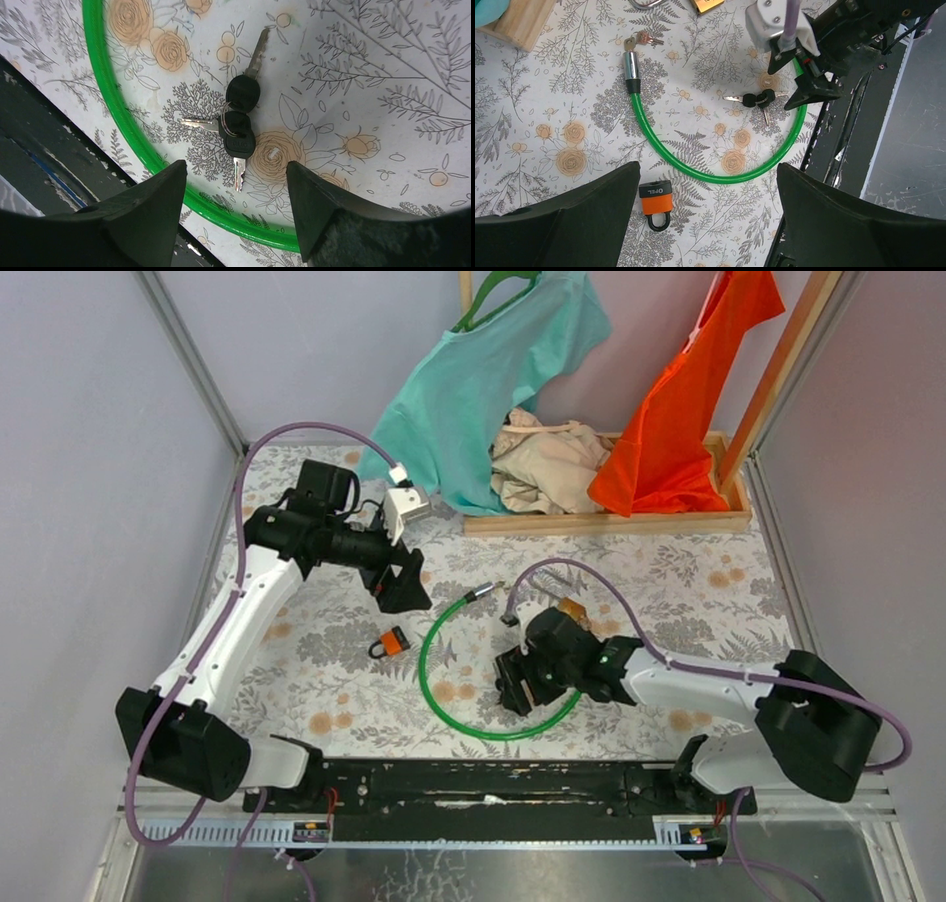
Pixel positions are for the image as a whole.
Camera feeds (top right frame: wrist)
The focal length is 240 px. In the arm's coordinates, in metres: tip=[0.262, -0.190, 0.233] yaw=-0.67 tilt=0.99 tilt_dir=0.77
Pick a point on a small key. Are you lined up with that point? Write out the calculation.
Small key: pixel (641, 39)
Going straight down, the gripper lands at: (681, 162)
Gap right in the image ≈ -0.065 m
Gap up in the image ≈ 0.183 m
Image right, in the arm's axes = (cos(yaw), sin(yaw)) = (cos(-0.67), sin(-0.67)) = (0.784, -0.621)
Image up, in the arm's axes = (-sin(yaw), cos(yaw)) = (0.621, 0.784)
Move = gap right * image right + gap up * image up = -0.065 * (0.784, -0.621) + 0.183 * (0.621, 0.784) = (0.063, 0.184) m
Goal = tip + move = (0.262, -0.190) + (0.063, 0.184) = (0.325, -0.006) m
Distance to move = sqrt(0.063^2 + 0.184^2) = 0.194 m
Lined up (within 0.02 m)? 0.194 >= 0.02, so no
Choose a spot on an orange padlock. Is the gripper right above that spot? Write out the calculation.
Orange padlock: pixel (654, 199)
Going straight down, the gripper lands at: (681, 162)
Gap right in the image ≈ -0.039 m
Gap up in the image ≈ -0.051 m
Image right, in the arm's axes = (cos(yaw), sin(yaw)) = (cos(-0.67), sin(-0.67)) = (0.784, -0.621)
Image up, in the arm's axes = (-sin(yaw), cos(yaw)) = (0.621, 0.784)
Move = gap right * image right + gap up * image up = -0.039 * (0.784, -0.621) + (-0.051) * (0.621, 0.784) = (-0.062, -0.016) m
Goal = tip + move = (0.262, -0.190) + (-0.062, -0.016) = (0.200, -0.206) m
Distance to move = sqrt((-0.062)^2 + (-0.016)^2) = 0.064 m
Lined up (within 0.02 m)? 0.064 >= 0.02, so no
